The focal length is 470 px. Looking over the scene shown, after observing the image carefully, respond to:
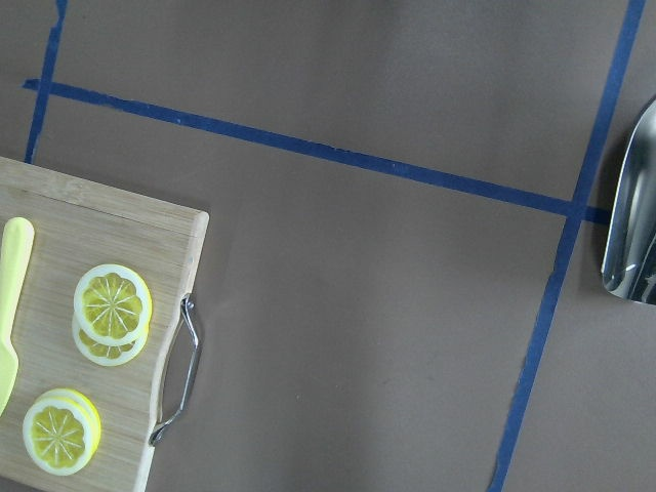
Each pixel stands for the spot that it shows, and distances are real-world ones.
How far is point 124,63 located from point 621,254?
0.37 m

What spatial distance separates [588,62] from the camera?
31.0cm

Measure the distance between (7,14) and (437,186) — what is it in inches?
13.91

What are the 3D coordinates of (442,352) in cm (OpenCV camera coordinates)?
(8.0, 7.6, 33.4)

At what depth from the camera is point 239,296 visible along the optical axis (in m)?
0.35

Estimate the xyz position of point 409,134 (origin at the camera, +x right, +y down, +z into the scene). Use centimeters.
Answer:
(5.6, -7.6, 32.8)

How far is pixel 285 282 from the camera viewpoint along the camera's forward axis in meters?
0.35

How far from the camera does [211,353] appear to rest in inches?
14.01

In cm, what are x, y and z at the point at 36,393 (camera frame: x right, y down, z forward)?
(-22.1, 11.2, 35.6)

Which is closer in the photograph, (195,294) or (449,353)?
(449,353)

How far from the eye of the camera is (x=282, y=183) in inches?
13.47

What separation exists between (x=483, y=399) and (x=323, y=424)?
11.6 centimetres

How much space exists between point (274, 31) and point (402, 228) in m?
0.17

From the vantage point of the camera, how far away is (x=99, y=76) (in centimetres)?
35.6

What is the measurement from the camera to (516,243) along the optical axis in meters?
0.32

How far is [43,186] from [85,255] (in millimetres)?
62

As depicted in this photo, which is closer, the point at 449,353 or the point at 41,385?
the point at 449,353

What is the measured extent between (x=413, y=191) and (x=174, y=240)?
0.566 feet

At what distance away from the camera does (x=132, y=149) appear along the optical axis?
13.99 inches

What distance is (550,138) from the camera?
0.32 meters
